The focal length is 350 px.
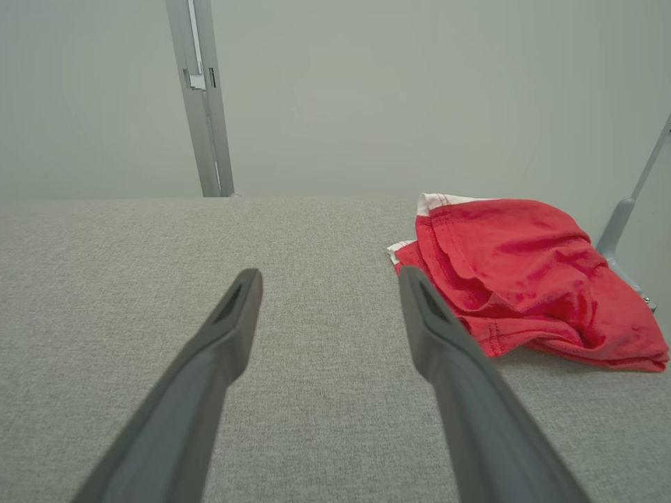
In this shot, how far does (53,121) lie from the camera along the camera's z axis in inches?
25.92

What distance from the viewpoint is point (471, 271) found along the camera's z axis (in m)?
0.270

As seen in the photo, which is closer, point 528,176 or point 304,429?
point 304,429

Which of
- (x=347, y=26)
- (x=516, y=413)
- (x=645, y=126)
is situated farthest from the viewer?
(x=645, y=126)

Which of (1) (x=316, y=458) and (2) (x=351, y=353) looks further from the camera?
(2) (x=351, y=353)

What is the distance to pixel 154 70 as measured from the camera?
0.626 m

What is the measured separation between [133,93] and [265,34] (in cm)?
28.5

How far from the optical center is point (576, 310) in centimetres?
24.4

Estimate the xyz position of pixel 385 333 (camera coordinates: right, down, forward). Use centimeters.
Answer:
(3.7, 6.1, 25.7)

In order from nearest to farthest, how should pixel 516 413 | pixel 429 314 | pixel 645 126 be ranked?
pixel 516 413 → pixel 429 314 → pixel 645 126

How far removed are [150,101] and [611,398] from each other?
798mm

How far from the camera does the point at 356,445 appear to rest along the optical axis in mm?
192

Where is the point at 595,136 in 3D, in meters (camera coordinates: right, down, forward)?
(0.570, -0.252, 0.763)

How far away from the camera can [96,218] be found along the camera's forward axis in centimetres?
39.0

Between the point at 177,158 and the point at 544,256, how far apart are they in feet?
2.303

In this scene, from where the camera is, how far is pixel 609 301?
10.15 inches

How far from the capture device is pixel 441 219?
12.86 inches

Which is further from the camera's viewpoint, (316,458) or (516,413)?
(316,458)

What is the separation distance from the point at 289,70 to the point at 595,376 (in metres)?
0.658

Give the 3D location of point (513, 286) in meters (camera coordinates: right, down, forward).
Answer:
(0.122, 0.024, 0.242)

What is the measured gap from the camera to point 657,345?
0.243 metres

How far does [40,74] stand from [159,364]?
73.1 centimetres

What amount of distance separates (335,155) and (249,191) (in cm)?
21.5
